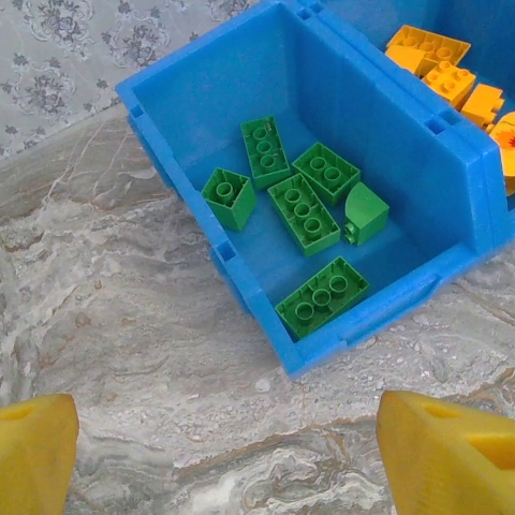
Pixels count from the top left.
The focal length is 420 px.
est. distance the small green brick at (269,163) to the green plastic brick at (305,215) (cm)	6
grip width for the small green brick at (269,163) (cm)	3
